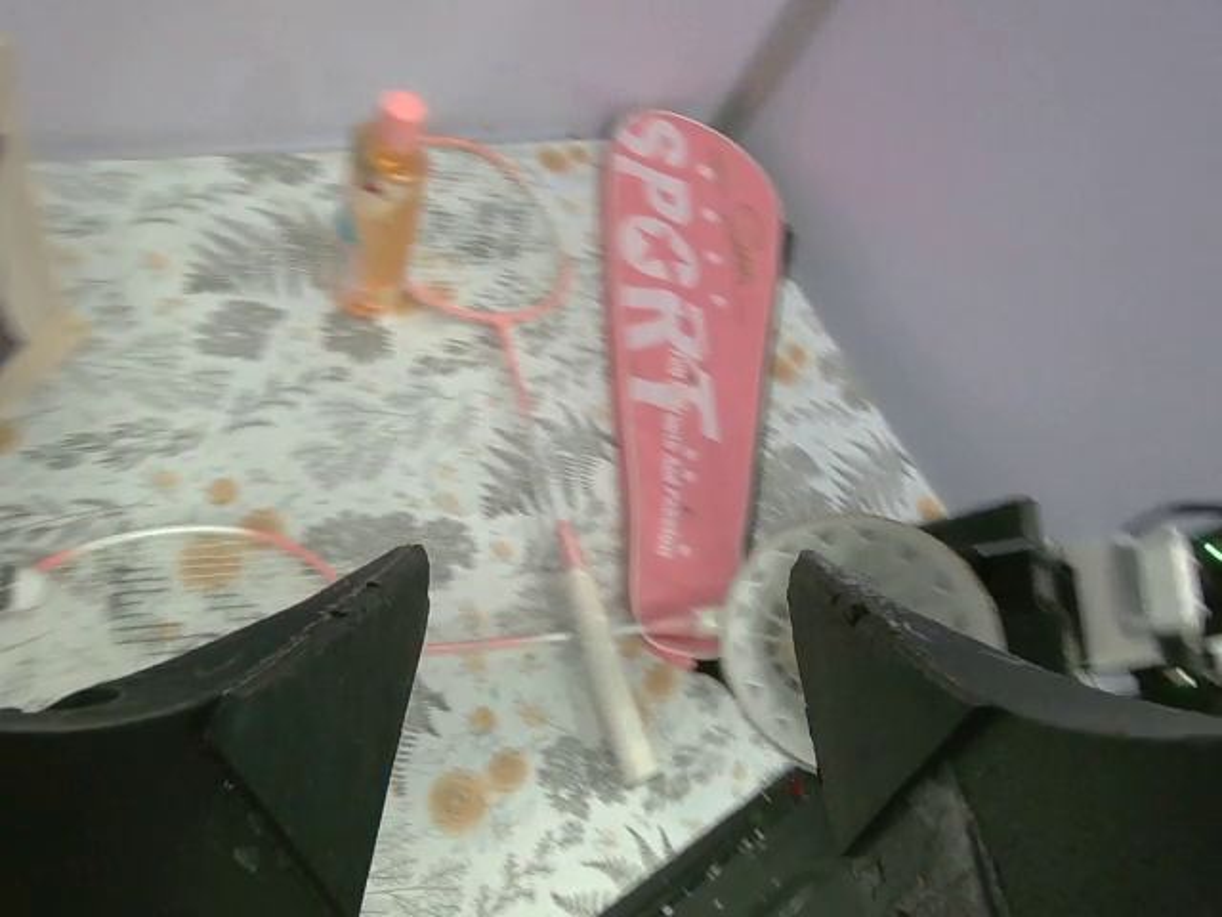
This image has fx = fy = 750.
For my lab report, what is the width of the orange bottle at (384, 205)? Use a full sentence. From the image, the width of the orange bottle at (384, 205) is estimated at 5.3 centimeters.
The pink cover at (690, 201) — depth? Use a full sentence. The scene depth at the pink cover at (690, 201) is 89.6 centimeters.
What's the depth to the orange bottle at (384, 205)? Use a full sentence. The photo places the orange bottle at (384, 205) at a depth of 54.2 centimeters.
